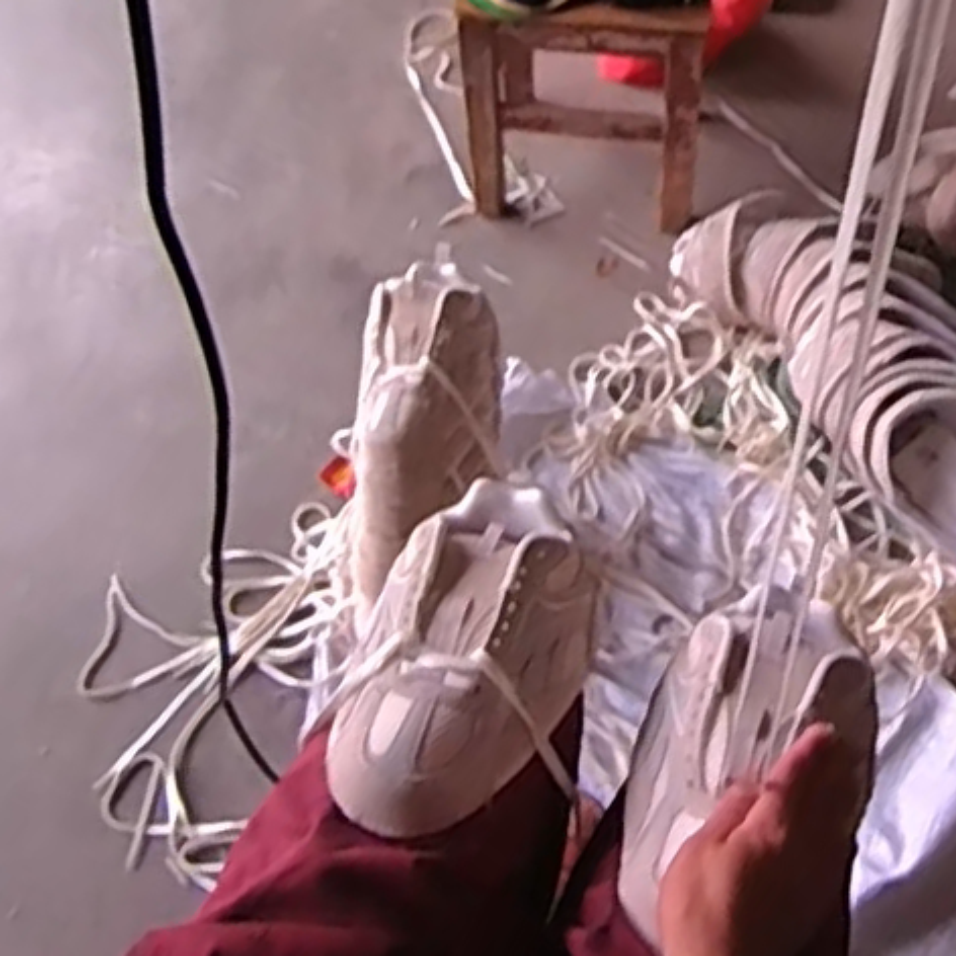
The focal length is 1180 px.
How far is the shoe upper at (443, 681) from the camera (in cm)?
74.9
